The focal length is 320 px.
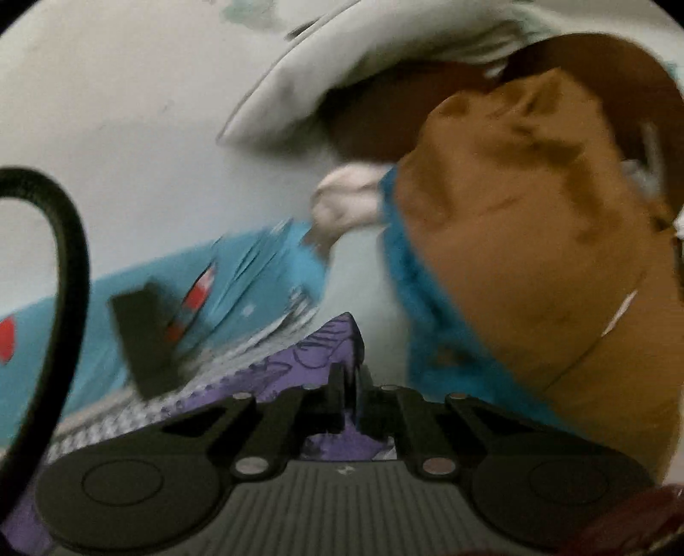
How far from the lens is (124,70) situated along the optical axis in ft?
1.252

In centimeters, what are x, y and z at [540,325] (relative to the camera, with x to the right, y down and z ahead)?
(12.1, 1.8, 17.0)

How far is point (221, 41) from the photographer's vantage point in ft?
1.650

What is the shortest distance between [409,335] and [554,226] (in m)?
0.176

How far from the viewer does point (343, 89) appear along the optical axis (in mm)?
508

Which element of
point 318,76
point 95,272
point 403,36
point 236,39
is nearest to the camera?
point 403,36

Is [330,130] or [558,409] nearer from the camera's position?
[558,409]

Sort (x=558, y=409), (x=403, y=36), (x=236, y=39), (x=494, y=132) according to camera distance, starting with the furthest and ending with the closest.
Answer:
(x=236, y=39) > (x=403, y=36) > (x=494, y=132) > (x=558, y=409)

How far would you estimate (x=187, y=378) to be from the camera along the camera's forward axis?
42.5 centimetres

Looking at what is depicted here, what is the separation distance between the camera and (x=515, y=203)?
0.655 feet

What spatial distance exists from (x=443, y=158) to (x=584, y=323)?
177 millimetres

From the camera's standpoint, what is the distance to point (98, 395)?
35.0 cm

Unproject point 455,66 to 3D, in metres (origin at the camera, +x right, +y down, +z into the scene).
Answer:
(0.175, -0.362, 0.385)

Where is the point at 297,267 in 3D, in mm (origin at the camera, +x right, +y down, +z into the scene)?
(-88, -54, 601)

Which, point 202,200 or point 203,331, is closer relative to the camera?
point 203,331

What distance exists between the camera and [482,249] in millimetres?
211

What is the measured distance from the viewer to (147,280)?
1.441ft

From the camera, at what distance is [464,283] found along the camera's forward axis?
217mm

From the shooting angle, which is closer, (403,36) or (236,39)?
(403,36)

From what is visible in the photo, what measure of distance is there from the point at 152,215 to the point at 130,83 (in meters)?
0.280

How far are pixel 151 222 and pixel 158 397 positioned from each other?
311 millimetres

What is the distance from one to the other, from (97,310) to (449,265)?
0.473 meters

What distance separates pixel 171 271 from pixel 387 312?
1.178 ft
